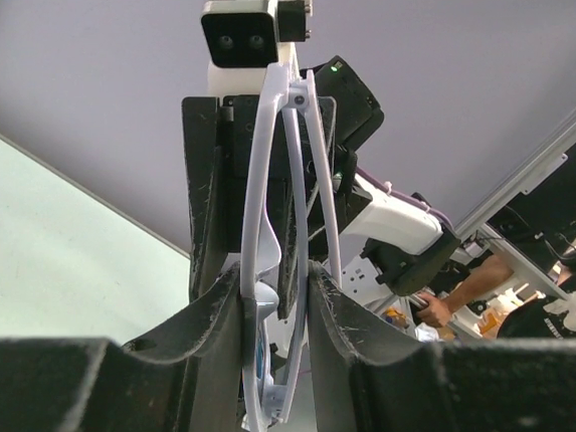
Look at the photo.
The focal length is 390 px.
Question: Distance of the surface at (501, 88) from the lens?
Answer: about 718 millimetres

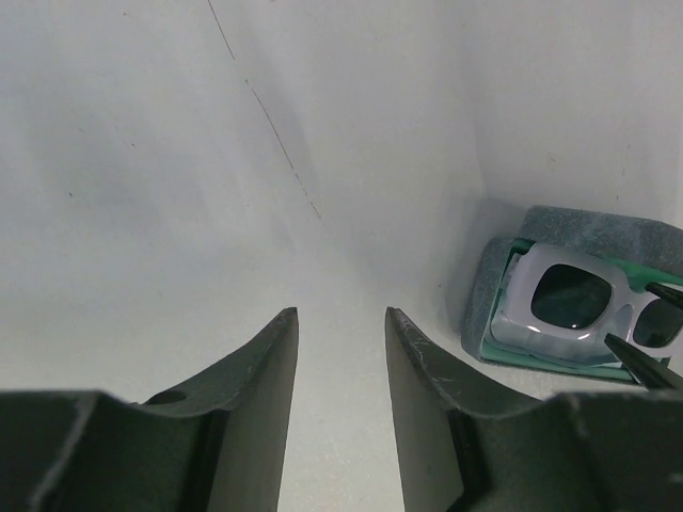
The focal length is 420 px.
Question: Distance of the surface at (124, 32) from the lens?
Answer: about 138 millimetres

